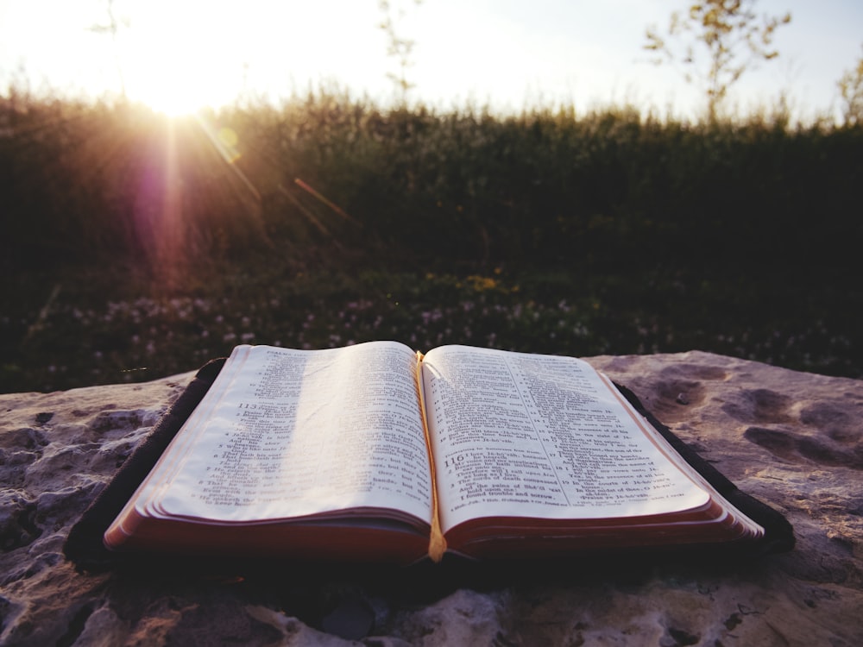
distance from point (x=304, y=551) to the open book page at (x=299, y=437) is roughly 3 in
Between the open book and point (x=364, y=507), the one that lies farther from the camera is the open book.
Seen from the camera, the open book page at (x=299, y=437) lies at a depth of 13 in.
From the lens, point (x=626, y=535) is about 11 in away.
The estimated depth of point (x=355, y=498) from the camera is 11 in.
